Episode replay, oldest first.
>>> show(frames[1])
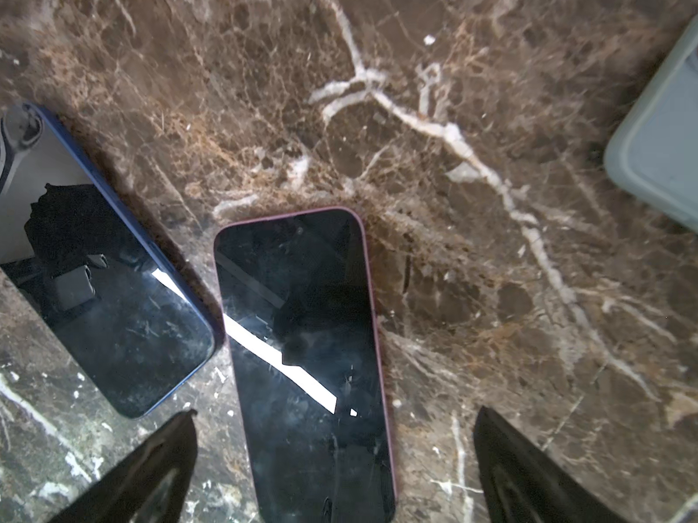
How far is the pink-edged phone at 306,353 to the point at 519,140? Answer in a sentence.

The pink-edged phone at 306,353 and the point at 519,140 sit about 13.0 cm from each other.

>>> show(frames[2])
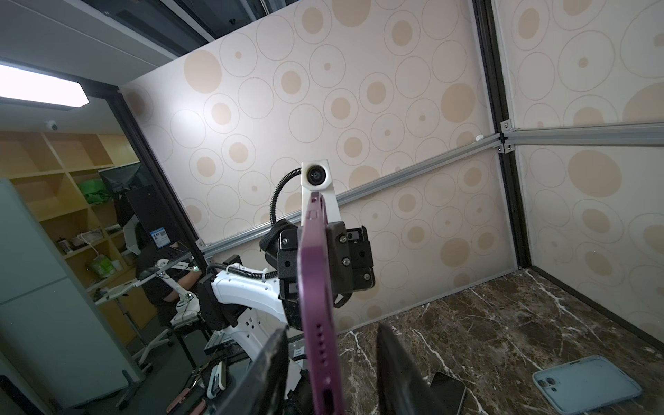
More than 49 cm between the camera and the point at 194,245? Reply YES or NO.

YES.

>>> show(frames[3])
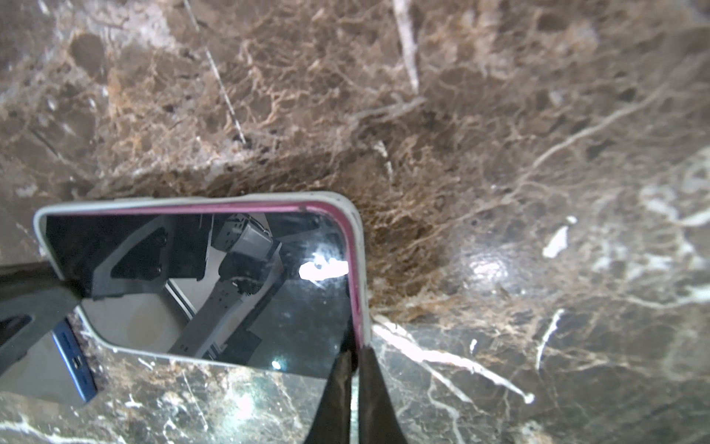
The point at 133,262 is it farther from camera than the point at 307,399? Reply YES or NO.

NO.

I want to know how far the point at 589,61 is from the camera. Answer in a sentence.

The distance between the lens and the point at 589,61 is 6.9 cm.

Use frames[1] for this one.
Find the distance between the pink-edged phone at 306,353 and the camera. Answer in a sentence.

The pink-edged phone at 306,353 sits 13.7 cm from the camera.

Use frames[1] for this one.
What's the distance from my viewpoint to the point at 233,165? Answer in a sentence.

The z-distance from the camera to the point at 233,165 is 13.8 cm.

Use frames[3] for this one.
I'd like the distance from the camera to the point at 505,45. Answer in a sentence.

The distance between the lens and the point at 505,45 is 7.1 cm.

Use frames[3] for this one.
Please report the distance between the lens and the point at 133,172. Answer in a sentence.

The estimated depth of the point at 133,172 from the camera is 10.8 cm.

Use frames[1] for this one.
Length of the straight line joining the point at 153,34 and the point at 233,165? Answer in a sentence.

The real-world distance between the point at 153,34 and the point at 233,165 is approximately 6.9 cm.

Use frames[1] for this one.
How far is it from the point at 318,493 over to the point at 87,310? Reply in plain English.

Straight-line distance, the point at 318,493 to the point at 87,310: 14.6 cm.

